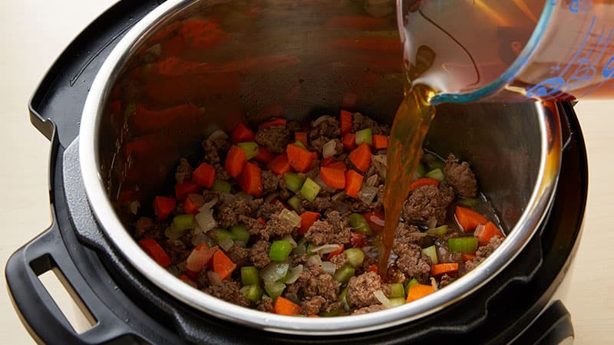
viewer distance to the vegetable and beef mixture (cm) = 63.7
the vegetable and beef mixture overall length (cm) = 20.5
